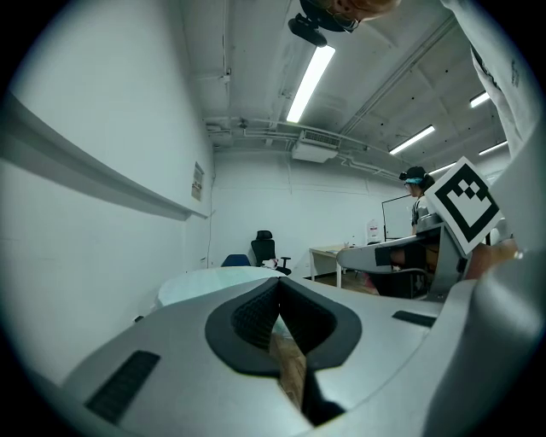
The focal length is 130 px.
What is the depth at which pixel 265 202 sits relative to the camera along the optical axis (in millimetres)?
2654

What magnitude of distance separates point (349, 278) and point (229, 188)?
318.0 cm

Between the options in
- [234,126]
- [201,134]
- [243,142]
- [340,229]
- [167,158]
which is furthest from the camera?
[340,229]

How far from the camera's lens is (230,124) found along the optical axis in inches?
74.71

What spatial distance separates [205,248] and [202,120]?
2.184 metres

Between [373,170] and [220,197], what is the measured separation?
4.020 meters

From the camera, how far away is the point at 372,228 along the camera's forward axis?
3045mm

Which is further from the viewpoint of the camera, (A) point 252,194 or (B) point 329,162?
(B) point 329,162

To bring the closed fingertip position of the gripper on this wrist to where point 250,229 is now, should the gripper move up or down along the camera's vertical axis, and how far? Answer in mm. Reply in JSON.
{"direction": "down", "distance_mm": 240}

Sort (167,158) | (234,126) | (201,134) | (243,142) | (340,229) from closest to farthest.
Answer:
(167,158), (201,134), (234,126), (243,142), (340,229)

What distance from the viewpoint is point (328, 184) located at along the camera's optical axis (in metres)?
3.085

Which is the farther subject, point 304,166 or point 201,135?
point 304,166

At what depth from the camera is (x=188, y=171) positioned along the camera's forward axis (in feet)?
4.645

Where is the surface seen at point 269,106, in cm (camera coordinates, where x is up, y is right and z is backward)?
(178.5, -8.8, -175.5)

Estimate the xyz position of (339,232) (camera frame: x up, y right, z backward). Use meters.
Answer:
(-0.448, 1.584, -2.948)

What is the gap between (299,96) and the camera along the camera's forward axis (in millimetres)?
1255

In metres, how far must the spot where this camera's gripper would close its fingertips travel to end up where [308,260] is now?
2.830

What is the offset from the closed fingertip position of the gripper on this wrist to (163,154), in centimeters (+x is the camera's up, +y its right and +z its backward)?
(57.9, -97.5, -74.3)

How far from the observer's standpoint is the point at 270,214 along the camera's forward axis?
8.649 feet

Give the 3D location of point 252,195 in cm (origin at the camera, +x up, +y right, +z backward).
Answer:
(40.0, -46.2, -261.5)

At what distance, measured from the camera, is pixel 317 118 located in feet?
7.234

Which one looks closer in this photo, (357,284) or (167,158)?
(167,158)

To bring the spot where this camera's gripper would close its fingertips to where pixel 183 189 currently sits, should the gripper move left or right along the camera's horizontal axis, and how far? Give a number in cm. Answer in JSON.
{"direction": "left", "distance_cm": 107.5}

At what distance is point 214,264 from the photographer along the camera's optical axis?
223.9 cm

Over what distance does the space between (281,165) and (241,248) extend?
2.025 meters

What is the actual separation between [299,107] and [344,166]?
2515 mm

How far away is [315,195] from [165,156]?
2.823m
